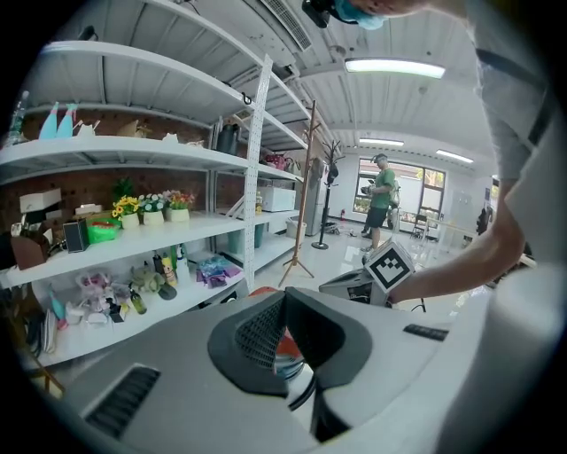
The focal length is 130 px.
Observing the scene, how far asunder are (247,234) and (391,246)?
923mm

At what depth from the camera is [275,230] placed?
246.4cm

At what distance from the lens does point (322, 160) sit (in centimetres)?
106.2

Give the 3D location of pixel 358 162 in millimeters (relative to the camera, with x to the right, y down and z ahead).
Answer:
(2821, -2520, 4550)

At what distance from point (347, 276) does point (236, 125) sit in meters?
0.975

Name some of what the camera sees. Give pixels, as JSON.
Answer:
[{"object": "person", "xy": [383, 197]}]

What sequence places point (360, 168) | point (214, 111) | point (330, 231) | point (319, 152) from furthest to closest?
point (360, 168) > point (319, 152) > point (330, 231) > point (214, 111)

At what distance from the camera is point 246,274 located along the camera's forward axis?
1.057 metres

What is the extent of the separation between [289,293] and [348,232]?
3.629 metres

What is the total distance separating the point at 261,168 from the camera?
96.5 cm

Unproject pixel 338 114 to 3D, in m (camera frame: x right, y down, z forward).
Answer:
(1.273, -2.716, 2.536)

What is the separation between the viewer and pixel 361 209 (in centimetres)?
498.6

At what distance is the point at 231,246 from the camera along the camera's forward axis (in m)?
1.285

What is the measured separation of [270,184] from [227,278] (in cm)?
153.7

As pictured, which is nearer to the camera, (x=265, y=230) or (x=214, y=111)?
(x=214, y=111)

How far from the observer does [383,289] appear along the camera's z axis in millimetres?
185

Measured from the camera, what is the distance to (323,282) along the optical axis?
1276 millimetres

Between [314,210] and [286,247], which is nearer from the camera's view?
[286,247]
